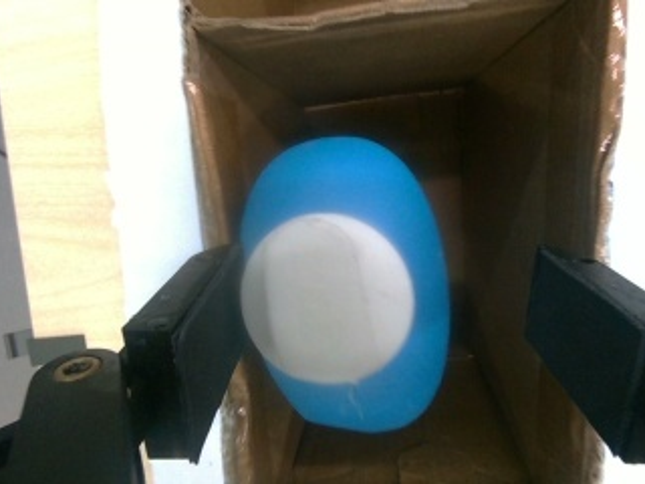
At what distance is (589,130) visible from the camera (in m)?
0.104

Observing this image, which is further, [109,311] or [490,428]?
[109,311]

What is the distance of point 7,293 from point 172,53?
1.074 m

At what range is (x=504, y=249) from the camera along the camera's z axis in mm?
175

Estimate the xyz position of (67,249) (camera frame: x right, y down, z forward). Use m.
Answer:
(-0.177, 0.005, 0.313)

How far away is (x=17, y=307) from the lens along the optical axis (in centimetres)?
108.5

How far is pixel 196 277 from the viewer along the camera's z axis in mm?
85

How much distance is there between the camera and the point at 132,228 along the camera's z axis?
29.2 centimetres

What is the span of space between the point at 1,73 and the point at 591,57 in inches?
14.09

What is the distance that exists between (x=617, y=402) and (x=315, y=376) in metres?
0.055

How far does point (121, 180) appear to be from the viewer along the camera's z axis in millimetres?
291

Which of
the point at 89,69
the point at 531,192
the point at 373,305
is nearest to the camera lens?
the point at 373,305

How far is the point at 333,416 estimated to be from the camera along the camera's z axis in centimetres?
10.2

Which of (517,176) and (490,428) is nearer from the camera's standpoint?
(517,176)

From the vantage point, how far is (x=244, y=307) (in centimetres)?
9.4

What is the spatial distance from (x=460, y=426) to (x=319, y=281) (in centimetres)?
13.4

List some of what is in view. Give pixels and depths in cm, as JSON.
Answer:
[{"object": "blue ball", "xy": [345, 293], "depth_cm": 8.9}]

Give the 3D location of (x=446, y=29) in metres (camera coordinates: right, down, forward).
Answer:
(0.036, -0.061, 0.124)
